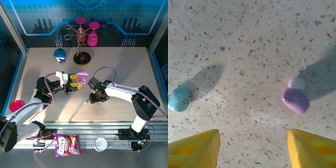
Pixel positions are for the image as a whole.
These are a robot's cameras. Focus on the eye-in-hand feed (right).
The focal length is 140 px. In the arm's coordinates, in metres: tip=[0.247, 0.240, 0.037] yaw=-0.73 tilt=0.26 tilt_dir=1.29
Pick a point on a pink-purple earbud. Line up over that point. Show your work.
Pink-purple earbud: pixel (295, 100)
Going straight down, the gripper lands at: (256, 118)
Offset right in the picture ≈ 0.030 m
Offset up in the picture ≈ 0.020 m
Picture right, in the arm's axes = (cos(yaw), sin(yaw)) = (cos(-0.73), sin(-0.73)) = (0.745, -0.667)
Picture up, in the arm's axes = (-sin(yaw), cos(yaw)) = (0.667, 0.745)
Move = offset right · picture right + offset up · picture up = 0.030 · (0.745, -0.667) + 0.020 · (0.667, 0.745) = (0.036, -0.005) m
Goal = tip + move = (0.247, 0.240) + (0.036, -0.005) = (0.283, 0.235) m
Distance to move = √(0.036² + (-0.005)²) = 0.036 m
Lined up before moving (within 0.02 m)? 0.036 ≥ 0.02, so no
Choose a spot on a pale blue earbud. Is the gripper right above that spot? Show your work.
Pale blue earbud: pixel (178, 99)
Going straight down, the gripper lands at: (256, 118)
Offset right in the picture ≈ -0.061 m
Offset up in the picture ≈ 0.020 m
Picture right, in the arm's axes = (cos(yaw), sin(yaw)) = (cos(-0.73), sin(-0.73)) = (0.745, -0.667)
Picture up, in the arm's axes = (-sin(yaw), cos(yaw)) = (0.667, 0.745)
Move = offset right · picture right + offset up · picture up = -0.061 · (0.745, -0.667) + 0.020 · (0.667, 0.745) = (-0.032, 0.056) m
Goal = tip + move = (0.247, 0.240) + (-0.032, 0.056) = (0.215, 0.296) m
Distance to move = √((-0.032)² + 0.056²) = 0.064 m
Lined up (within 0.02 m)? 0.064 ≥ 0.02, so no
